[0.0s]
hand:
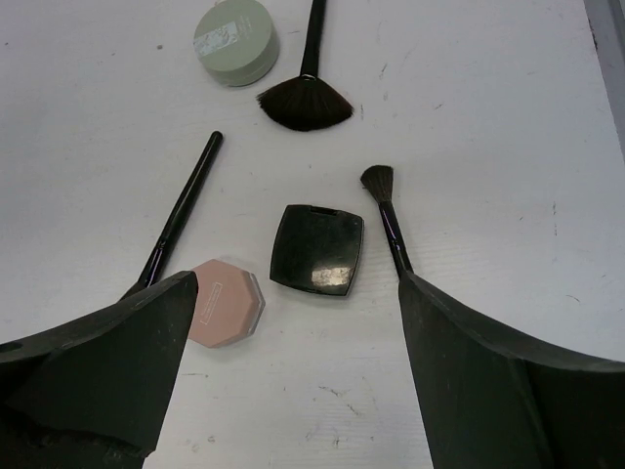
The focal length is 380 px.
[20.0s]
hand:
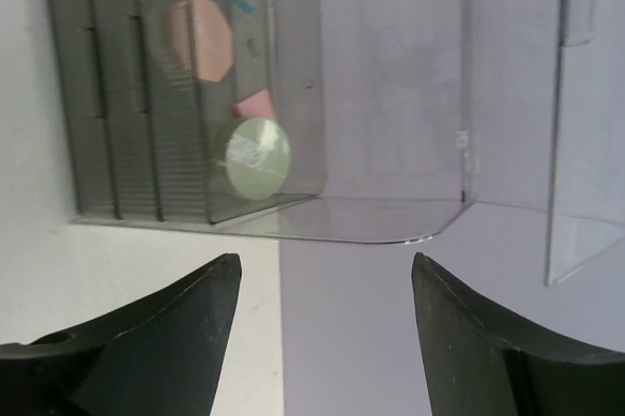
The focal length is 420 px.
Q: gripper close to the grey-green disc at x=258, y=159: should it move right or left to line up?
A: left
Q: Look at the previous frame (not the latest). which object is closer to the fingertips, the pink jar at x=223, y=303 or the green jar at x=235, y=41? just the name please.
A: the pink jar
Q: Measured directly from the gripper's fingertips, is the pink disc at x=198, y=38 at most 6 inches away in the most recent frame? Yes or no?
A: no
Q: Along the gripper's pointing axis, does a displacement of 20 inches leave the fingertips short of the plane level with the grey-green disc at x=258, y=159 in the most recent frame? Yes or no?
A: no
